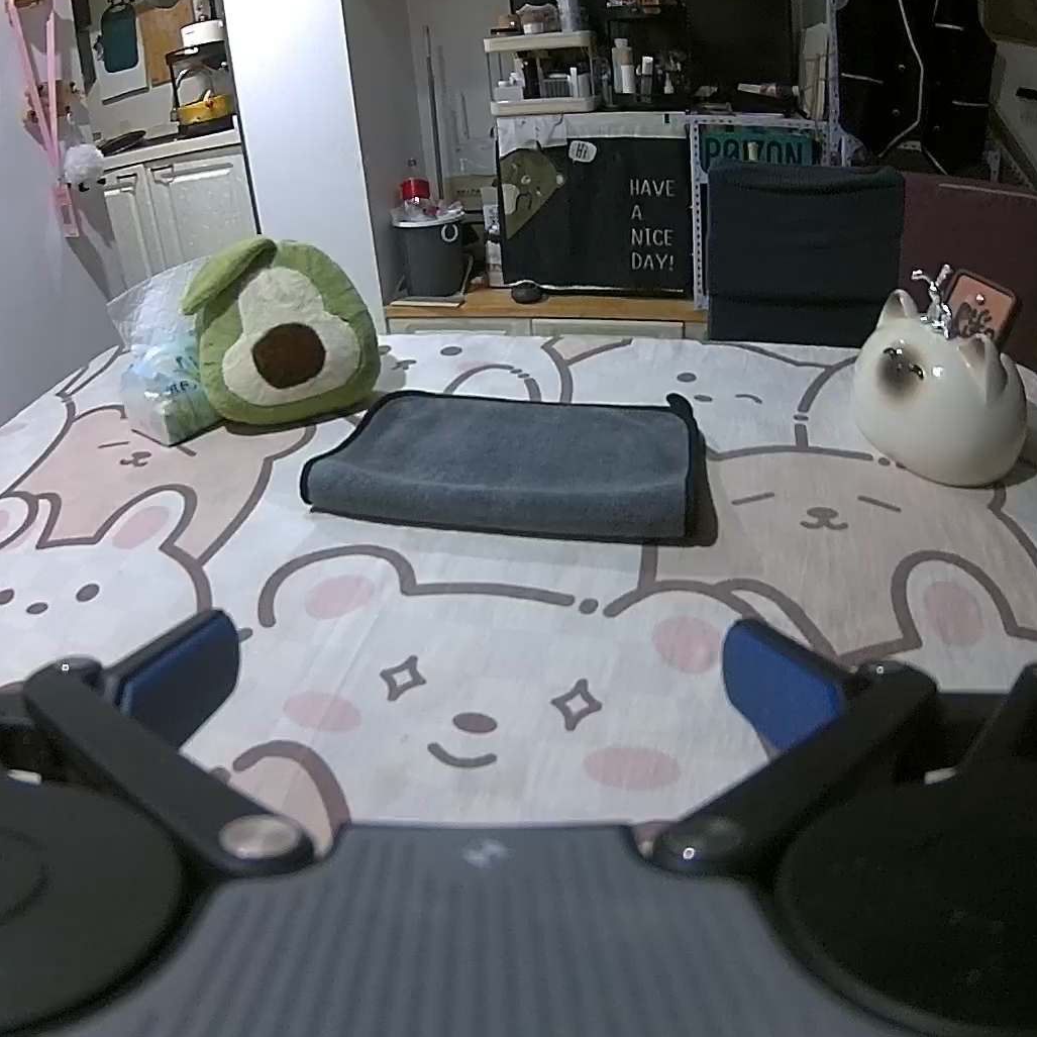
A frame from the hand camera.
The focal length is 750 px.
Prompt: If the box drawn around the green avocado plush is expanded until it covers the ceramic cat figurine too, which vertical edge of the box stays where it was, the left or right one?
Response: Left

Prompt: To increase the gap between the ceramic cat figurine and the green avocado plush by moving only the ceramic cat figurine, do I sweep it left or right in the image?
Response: Right

